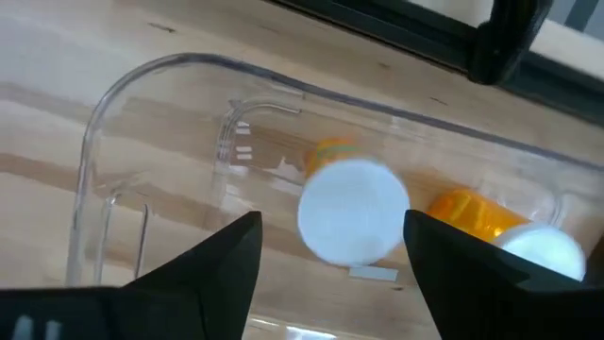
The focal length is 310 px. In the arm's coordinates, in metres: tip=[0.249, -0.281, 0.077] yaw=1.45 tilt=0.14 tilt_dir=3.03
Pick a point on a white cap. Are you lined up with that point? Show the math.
White cap: at (535, 241)
Where the gripper would land: (326, 171)
Error right in the picture ≈ 0.088 m
Error up in the picture ≈ -0.016 m
Picture right, in the arm's axes = (cos(yaw), sin(yaw)) = (cos(1.45), sin(1.45)) = (0.121, 0.993)
Picture up, in the arm's axes = (-sin(yaw), cos(yaw)) = (-0.993, 0.121)
Move = error right · picture right + error up · picture up = 0.088 · (0.121, 0.993) + (-0.016) · (-0.993, 0.121) = (0.027, 0.085) m
Target = tip + move = (0.249, -0.281) + (0.027, 0.085) = (0.276, -0.196) m
Distance to move = √(0.027² + 0.085²) = 0.089 m
Lined up (within 0.02 m)? 0.089 ≥ 0.02, so no
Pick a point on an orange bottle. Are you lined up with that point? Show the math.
Orange bottle: at (466, 211)
Where the gripper would land: (326, 171)
Error right in the picture ≈ 0.082 m
Error up in the picture ≈ -0.020 m
Picture right, in the arm's axes = (cos(yaw), sin(yaw)) = (cos(1.45), sin(1.45)) = (0.121, 0.993)
Picture up, in the arm's axes = (-sin(yaw), cos(yaw)) = (-0.993, 0.121)
Move = error right · picture right + error up · picture up = 0.082 · (0.121, 0.993) + (-0.020) · (-0.993, 0.121) = (0.030, 0.079) m
Target = tip + move = (0.249, -0.281) + (0.030, 0.079) = (0.279, -0.202) m
Distance to move = √(0.030² + 0.079²) = 0.085 m
Lined up (within 0.02 m)? 0.085 ≥ 0.02, so no
